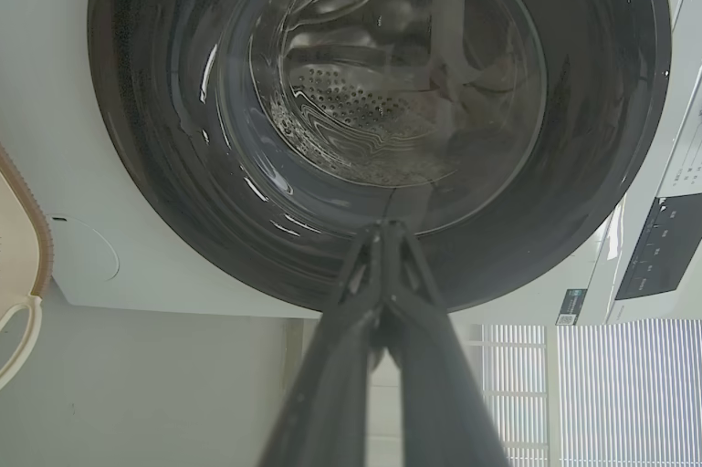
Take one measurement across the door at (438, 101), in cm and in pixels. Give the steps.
True size ≈ 50.0 cm
Edges: (98, 101), (663, 101)
Apparent size = 663 - 98 = 565 px
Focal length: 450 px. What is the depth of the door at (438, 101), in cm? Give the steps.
Distance from the camera = focal length × true size / apparent size = 450 × 50.0 / 565 = 39.8 cm
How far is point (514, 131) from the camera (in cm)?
44.3
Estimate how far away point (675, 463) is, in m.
1.79
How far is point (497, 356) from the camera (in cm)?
200.2
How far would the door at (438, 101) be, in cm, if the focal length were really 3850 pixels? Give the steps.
Distance from the camera = focal length × true size / apparent size = 3850 × 50.0 / 565 = 340.7 cm
